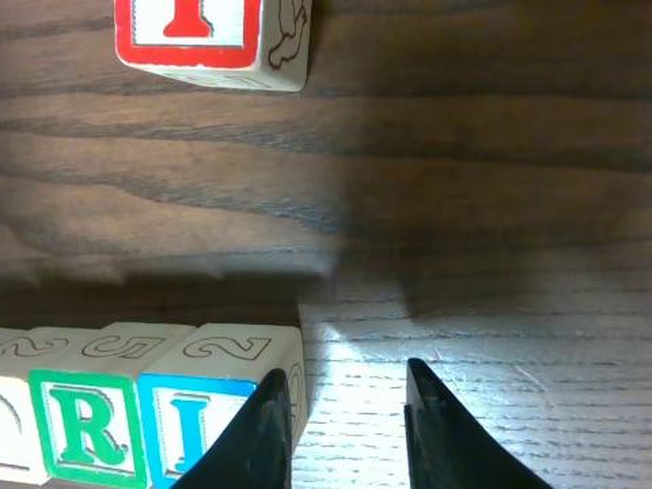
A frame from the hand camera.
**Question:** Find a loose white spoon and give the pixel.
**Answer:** I can't spot any loose white spoon.

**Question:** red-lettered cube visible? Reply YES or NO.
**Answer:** YES

